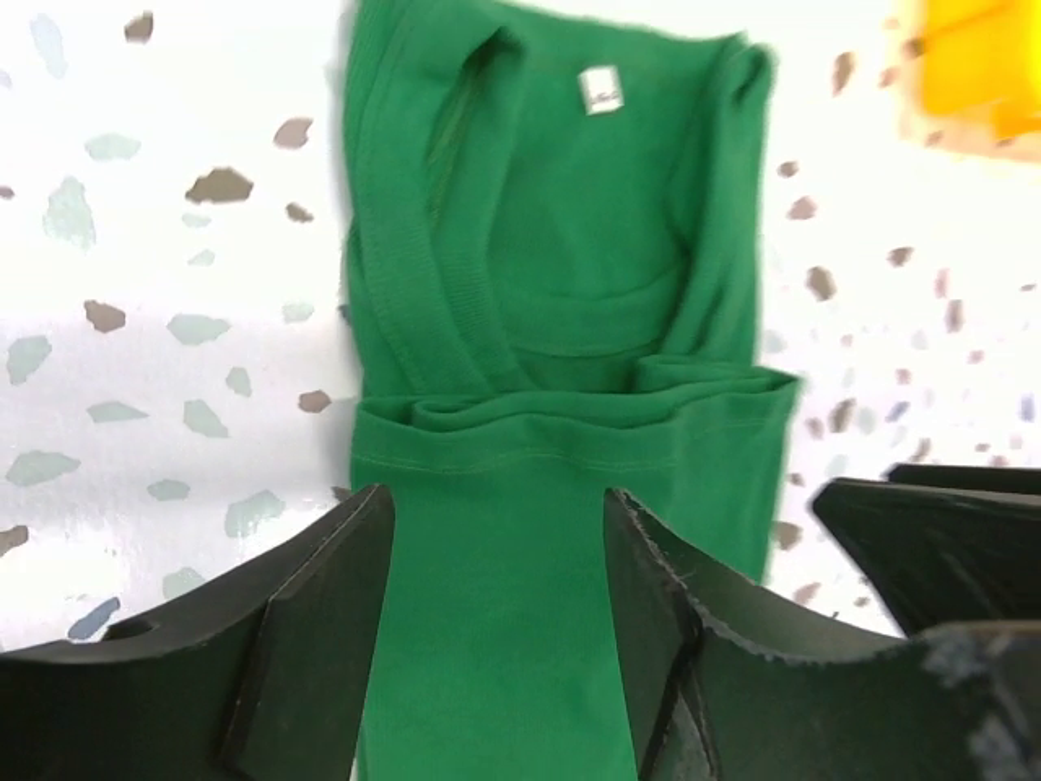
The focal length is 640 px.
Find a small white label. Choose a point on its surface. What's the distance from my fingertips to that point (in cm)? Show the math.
Where the fingertips would meet: pixel (495, 500), depth ≈ 14.8 cm
Small white label: pixel (602, 95), depth ≈ 24.5 cm
Ahead = object depth − fingertip depth = 24.5 − 14.8 = 9.7 cm
Right of the fingertips ≈ 3.6 cm
Down from the fingertips ≈ -14.1 cm
Straight-line distance = √(ahead² + right² + down²) = √(9.7² + 3.6² + (-14.1)²) = 17.5 cm
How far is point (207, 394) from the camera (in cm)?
20.2
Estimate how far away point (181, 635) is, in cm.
6.8
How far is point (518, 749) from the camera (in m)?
0.249
